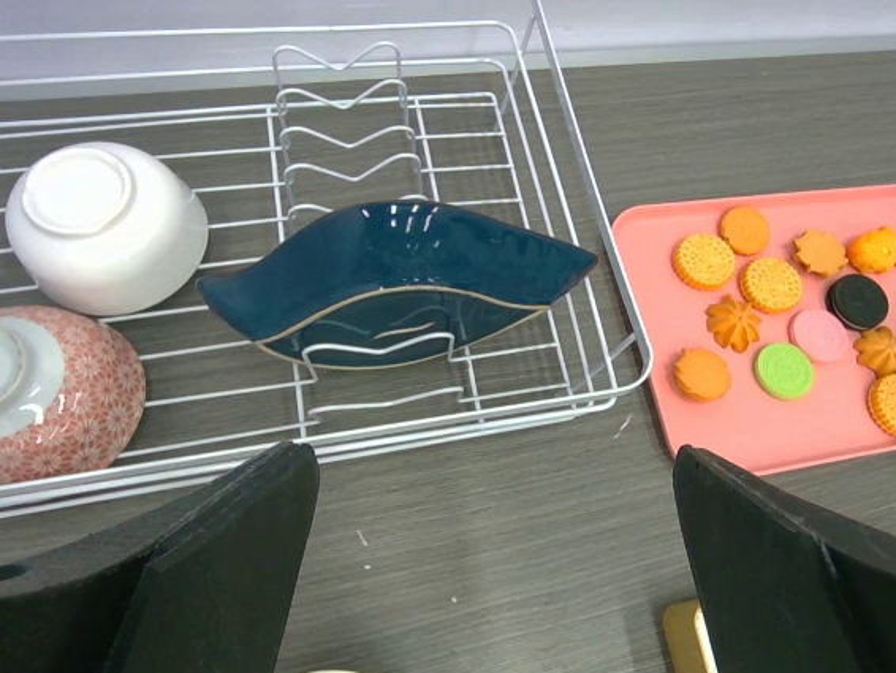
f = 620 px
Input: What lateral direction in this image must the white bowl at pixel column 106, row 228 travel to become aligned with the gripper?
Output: Right
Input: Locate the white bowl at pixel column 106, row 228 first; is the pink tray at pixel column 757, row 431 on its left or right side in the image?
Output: Right
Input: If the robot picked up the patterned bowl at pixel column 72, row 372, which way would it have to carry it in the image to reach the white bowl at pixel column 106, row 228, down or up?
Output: Up
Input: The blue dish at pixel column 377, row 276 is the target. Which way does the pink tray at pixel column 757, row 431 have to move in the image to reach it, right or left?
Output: Left
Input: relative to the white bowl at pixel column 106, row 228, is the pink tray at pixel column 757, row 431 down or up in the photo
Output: Down
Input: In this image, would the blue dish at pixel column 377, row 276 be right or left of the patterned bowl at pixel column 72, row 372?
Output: Right
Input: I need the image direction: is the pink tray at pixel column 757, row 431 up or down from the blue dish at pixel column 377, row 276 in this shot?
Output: Down
